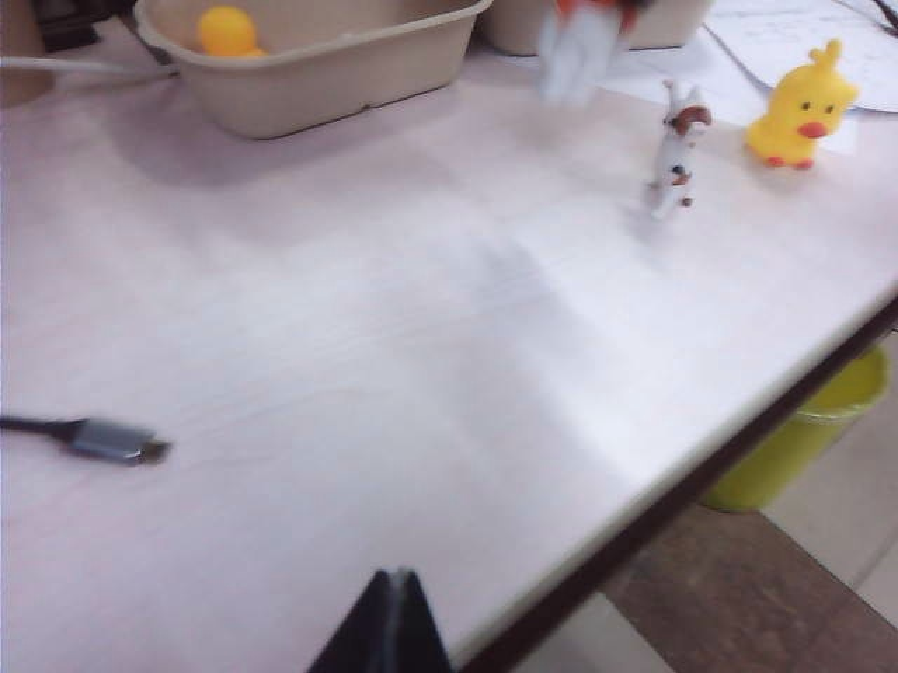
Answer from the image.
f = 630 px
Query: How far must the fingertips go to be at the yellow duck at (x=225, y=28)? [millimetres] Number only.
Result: 324
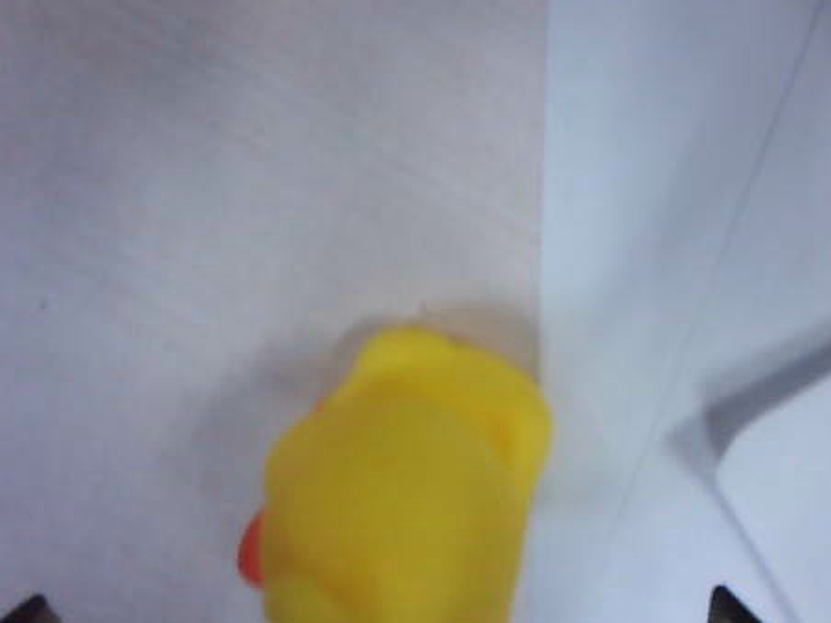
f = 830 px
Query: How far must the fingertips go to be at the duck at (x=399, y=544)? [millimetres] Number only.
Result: 6
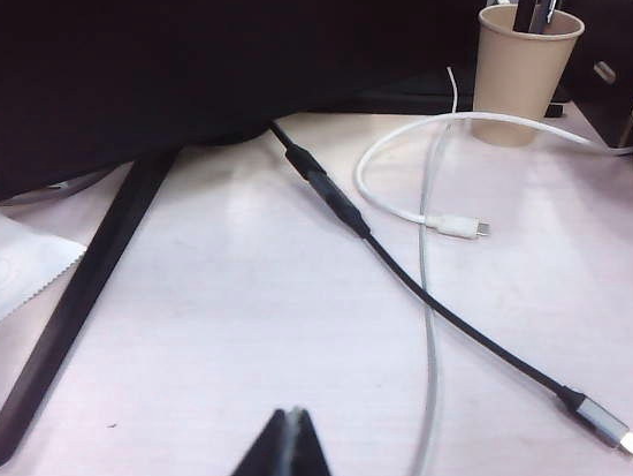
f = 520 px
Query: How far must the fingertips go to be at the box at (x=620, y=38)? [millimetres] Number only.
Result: 432
